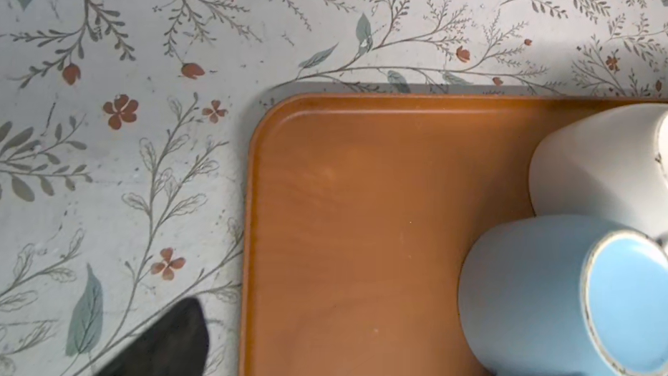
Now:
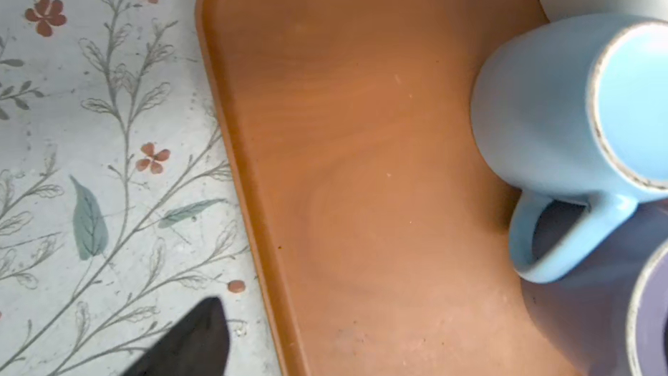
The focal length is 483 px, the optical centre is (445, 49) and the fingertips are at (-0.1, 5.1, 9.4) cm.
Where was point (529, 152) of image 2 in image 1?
[514, 329]
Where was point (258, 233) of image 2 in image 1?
[246, 365]
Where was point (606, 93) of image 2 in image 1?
[595, 283]
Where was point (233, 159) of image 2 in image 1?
[245, 281]
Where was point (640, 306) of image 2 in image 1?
out of view
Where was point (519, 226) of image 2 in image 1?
out of view
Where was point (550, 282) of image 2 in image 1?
out of view
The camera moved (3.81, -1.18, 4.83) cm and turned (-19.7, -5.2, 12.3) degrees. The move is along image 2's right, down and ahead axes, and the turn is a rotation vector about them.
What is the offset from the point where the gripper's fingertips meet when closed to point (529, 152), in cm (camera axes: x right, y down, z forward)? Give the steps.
Match in image 1: (514, 329)
Lens distortion: small
Corrected for the turn = (514, 329) rotated by (19.7, 5.2, -12.3) degrees = (585, 119)
Parallax in x = 585 - 529 = 56 px
Pixels from centre = 585 - 445 = 140 px
Depth = (focal length · move right - pixels from centre · move ahead) / parallax = (483 · 3.81 - 140 · 4.83) / 56 = (1840.23 - 676.2) / 56 = 1164.03 / 56 = 20.8 cm
Right of the camera ≈ 3.6 cm
Down from the camera ≈ 4.1 cm
Offset = (right, down, depth) - fingertips = (3.6, 4.1, 20.8) - (-0.1, 5.1, 9.4) = (3.7, -1.0, 11.4) cm
Between the fingers? no
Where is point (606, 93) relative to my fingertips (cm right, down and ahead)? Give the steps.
Match in image 1: (595, 283)
Lens distortion: small
Corrected for the turn = (595, 283) rotated by (19.7, 5.2, -12.3) degrees = (657, 68)
Parallax in x = 657 - 606 = 51 px
Pixels from centre = 657 - 445 = 212 px
Depth = (focal length · move right - pixels from centre · move ahead) / parallax = (483 · 3.81 - 212 · 4.83) / 51 = (1840.23 - 1023.96) / 51 = 816.27 / 51 = 16.0 cm
Right of the camera = (x - centre x) · depth / focal length = (606 - 445) · 16.0 / 483 = 5.3 cm
Down from the camera = (y - centre y) · depth / focal length = (93 - 49) · 16.0 / 483 = 1.5 cm
Offset = (right, down, depth) - fingertips = (5.3, 1.5, 16.0) - (-0.1, 5.1, 9.4) = (5.4, -3.6, 6.6) cm
Between the fingers? no
